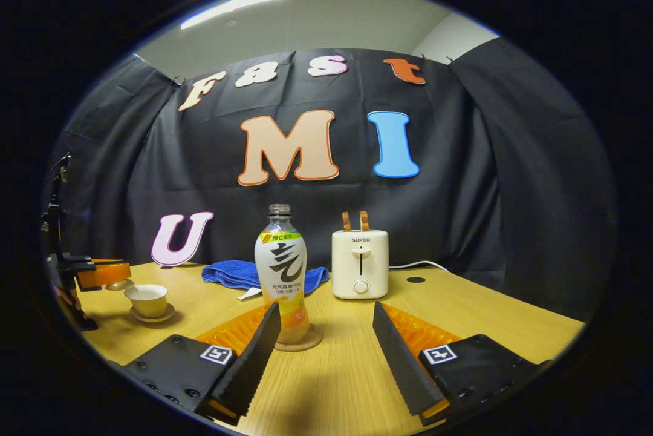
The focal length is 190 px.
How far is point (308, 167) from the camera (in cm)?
68.7
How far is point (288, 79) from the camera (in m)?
0.675
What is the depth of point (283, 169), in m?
0.689
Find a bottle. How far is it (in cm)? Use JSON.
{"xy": [280, 246], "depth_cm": 22.0}
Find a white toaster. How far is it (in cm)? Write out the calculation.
Location: (361, 247)
Opposite edges: (331, 264), (388, 264)
Size in pixels = 388 - 331 = 57 px
Physical size ≈ 13.1 cm
Depth = focal length * physical size / size in pixels = 190 * 13.1 / 57 = 43.7 cm
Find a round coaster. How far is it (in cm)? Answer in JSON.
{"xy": [312, 338], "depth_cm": 25.5}
